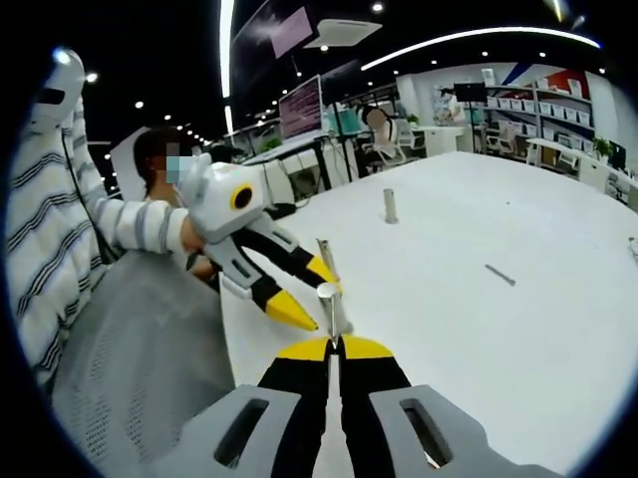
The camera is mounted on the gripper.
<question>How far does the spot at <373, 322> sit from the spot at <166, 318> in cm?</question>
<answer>Approximately 25.9 cm.</answer>
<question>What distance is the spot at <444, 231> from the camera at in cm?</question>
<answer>Approximately 32.7 cm.</answer>
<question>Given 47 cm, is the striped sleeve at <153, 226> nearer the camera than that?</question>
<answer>Yep.</answer>
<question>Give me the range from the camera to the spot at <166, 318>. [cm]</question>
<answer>Approximately 20.2 cm.</answer>
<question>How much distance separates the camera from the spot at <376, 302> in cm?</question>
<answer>Approximately 23.9 cm.</answer>
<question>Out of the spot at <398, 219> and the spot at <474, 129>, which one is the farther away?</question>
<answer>The spot at <474, 129>.</answer>
